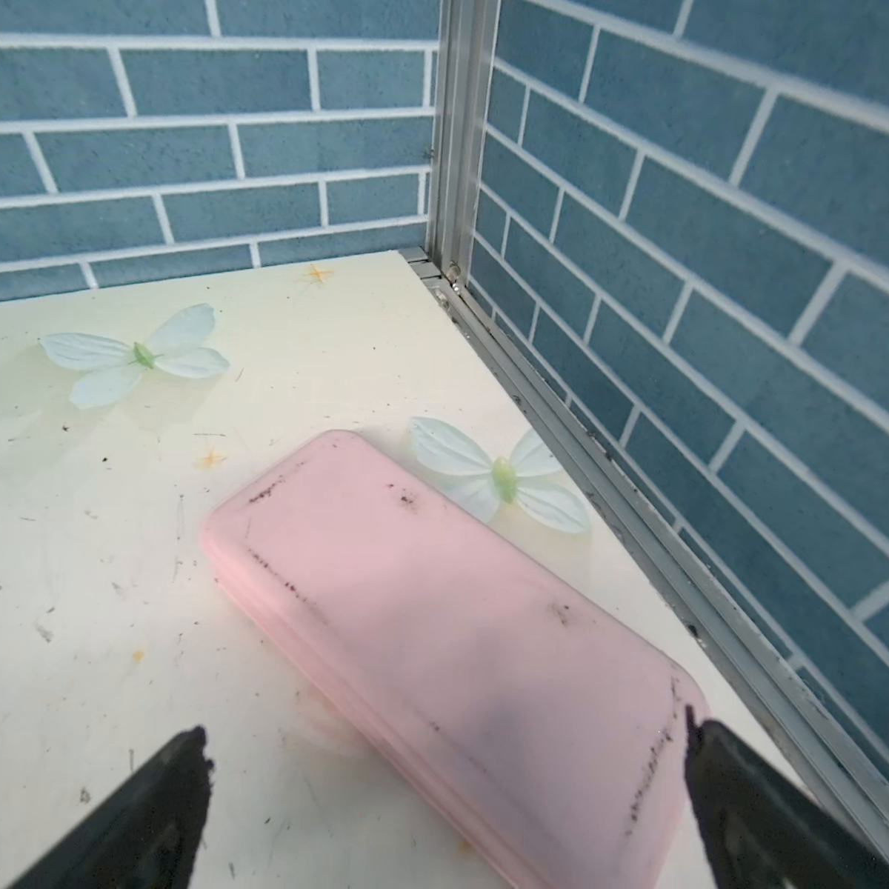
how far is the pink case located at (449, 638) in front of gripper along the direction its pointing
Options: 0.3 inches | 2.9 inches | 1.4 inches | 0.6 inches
2.9 inches
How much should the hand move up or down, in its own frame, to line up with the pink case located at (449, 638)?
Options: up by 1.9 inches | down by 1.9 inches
down by 1.9 inches
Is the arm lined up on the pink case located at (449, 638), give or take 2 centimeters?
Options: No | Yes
No
